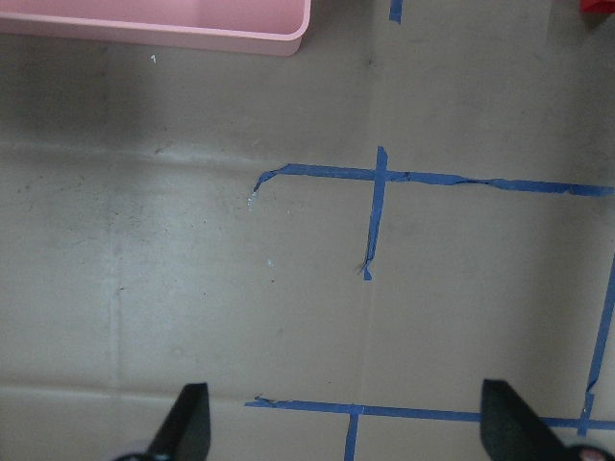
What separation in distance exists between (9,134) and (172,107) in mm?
156

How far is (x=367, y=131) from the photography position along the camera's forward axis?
1.349 feet

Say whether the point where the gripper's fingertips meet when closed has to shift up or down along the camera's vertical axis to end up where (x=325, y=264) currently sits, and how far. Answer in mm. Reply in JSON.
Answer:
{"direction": "up", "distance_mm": 25}

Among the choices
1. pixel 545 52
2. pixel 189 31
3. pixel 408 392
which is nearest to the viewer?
pixel 189 31

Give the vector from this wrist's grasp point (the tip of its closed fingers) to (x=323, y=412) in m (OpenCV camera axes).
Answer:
(0.003, 0.131, 0.303)

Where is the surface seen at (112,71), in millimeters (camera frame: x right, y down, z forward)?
(-177, -143, 402)

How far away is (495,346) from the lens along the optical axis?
449 millimetres

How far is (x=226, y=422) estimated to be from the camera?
466mm

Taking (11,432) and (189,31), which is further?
(11,432)

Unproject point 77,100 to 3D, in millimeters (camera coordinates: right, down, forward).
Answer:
(-212, -119, 407)

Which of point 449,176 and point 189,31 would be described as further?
point 449,176

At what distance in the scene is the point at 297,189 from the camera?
1.382ft

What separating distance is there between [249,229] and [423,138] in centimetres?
18.3

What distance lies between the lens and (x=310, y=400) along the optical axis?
46.1 cm

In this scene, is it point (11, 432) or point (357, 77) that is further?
point (11, 432)

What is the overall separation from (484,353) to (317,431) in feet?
0.62

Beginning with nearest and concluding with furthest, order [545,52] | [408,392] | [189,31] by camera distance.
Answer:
[189,31]
[545,52]
[408,392]

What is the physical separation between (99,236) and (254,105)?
0.640 ft

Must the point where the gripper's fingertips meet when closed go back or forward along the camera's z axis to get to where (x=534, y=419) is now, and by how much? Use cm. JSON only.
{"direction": "back", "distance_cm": 4.2}

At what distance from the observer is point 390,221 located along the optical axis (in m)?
0.43

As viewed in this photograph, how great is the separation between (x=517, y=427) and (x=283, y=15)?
371 mm

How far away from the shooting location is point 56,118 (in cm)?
41.0

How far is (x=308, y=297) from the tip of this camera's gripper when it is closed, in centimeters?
28.1

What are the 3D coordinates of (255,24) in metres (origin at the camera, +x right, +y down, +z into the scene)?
(-0.048, -0.181, 0.392)

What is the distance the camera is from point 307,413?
1.521 feet

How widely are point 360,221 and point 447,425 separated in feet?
0.78

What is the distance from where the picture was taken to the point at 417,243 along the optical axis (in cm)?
43.0
